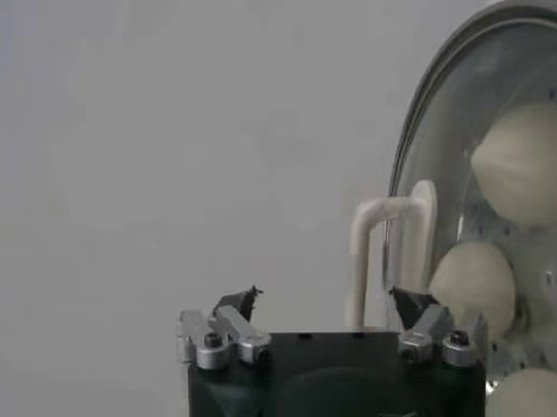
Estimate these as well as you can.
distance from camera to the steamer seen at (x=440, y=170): 30.0 centimetres
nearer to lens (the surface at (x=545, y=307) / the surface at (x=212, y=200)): the surface at (x=545, y=307)
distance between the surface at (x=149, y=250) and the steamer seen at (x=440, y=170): 38.9 centimetres
